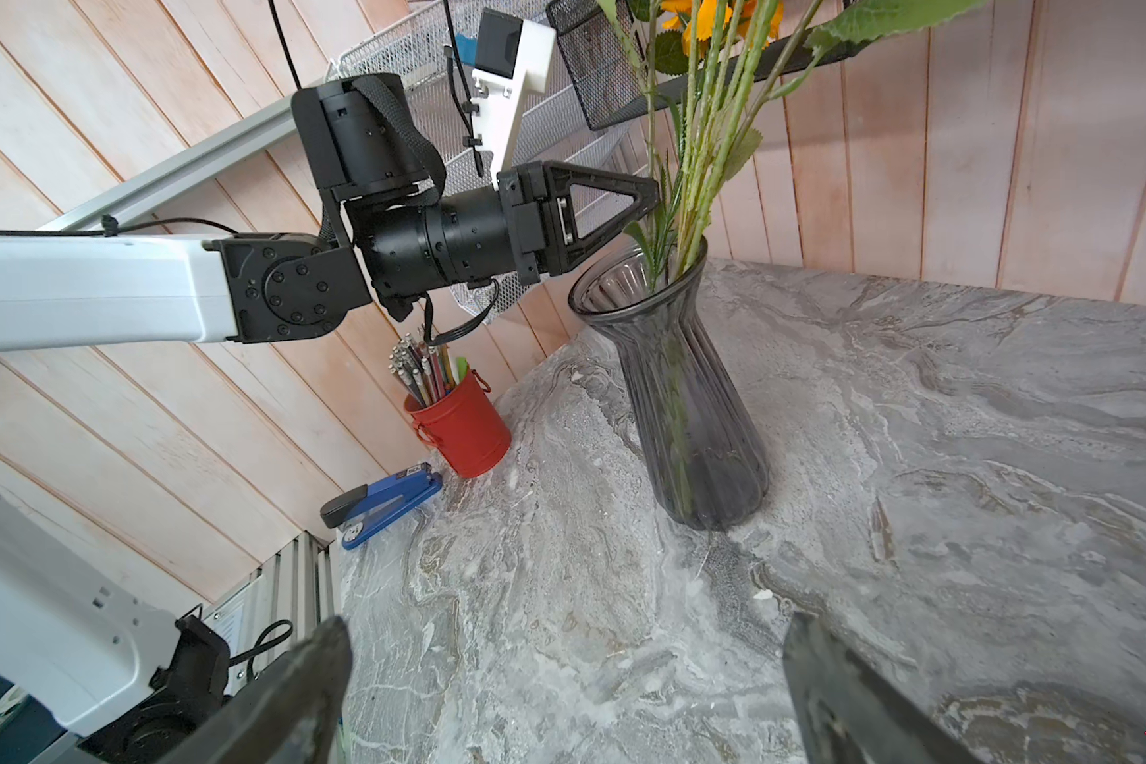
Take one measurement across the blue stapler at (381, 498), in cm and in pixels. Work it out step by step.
Physical size: about 14.3 cm
Opposite edges: (335, 528), (431, 467)
Apparent size = sqrt((431 - 335)^2 + (528 - 467)^2) = 114 px
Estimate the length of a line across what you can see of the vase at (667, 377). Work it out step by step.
Physical size: about 21.7 cm
Opposite edges: (631, 252), (712, 529)
Apparent size = sqrt((712 - 631)^2 + (529 - 252)^2) = 289 px
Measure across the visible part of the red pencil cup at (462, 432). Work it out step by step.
Physical size: about 11.3 cm
Opposite edges: (446, 396), (481, 474)
Apparent size = sqrt((481 - 446)^2 + (474 - 396)^2) = 85 px
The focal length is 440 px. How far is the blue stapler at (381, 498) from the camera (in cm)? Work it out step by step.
Depth = focal length * physical size / apparent size = 440 * 14.3 / 114 = 55.2 cm
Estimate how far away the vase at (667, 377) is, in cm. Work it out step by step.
Depth = focal length * physical size / apparent size = 440 * 21.7 / 289 = 33.0 cm
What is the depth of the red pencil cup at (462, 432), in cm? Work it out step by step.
Depth = focal length * physical size / apparent size = 440 * 11.3 / 85 = 58.5 cm
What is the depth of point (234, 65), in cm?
51.1
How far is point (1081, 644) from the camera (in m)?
0.235
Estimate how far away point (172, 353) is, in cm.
54.9
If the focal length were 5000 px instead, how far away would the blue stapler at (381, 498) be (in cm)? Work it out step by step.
Depth = focal length * physical size / apparent size = 5000 * 14.3 / 114 = 627.2 cm
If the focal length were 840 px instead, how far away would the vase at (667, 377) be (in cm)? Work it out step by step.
Depth = focal length * physical size / apparent size = 840 * 21.7 / 289 = 63.1 cm
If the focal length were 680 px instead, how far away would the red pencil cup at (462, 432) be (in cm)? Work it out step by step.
Depth = focal length * physical size / apparent size = 680 * 11.3 / 85 = 90.4 cm
